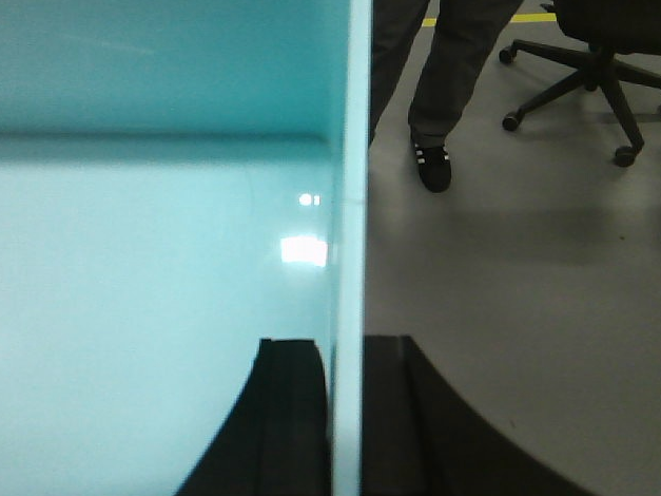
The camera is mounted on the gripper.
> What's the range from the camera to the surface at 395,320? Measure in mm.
About 1349 millimeters from the camera.
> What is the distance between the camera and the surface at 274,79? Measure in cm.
The surface at 274,79 sits about 21.4 centimeters away.
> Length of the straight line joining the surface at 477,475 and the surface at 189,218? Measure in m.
It's about 0.184 meters.
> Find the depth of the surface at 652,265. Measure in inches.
Around 56.0 inches.
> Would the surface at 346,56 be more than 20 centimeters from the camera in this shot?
Nope
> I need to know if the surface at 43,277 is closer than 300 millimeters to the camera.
Yep
